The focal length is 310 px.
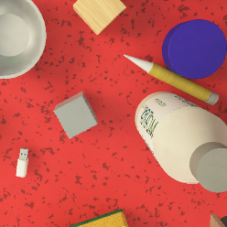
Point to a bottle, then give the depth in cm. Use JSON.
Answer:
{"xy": [189, 142], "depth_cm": 22.3}

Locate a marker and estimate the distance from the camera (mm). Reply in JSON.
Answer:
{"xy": [177, 80], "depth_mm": 325}

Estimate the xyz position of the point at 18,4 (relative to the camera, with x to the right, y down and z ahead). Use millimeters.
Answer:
(-93, -108, 290)

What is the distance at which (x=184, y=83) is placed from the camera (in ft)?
1.071

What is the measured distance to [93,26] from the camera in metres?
0.283

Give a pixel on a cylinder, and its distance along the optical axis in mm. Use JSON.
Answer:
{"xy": [194, 48], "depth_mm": 306}

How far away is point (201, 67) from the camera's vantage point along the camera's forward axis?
31.1 centimetres

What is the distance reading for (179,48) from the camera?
305 millimetres

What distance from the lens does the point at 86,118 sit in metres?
0.304

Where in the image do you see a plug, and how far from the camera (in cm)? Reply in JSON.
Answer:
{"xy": [22, 162], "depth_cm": 32.7}

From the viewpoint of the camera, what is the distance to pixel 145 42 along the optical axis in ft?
1.069

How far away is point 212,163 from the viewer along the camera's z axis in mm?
204

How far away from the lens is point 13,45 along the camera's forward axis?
308 millimetres

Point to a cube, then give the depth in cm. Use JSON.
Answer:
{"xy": [75, 115], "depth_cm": 30.2}

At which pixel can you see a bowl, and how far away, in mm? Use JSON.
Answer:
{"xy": [1, 33], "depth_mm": 305}
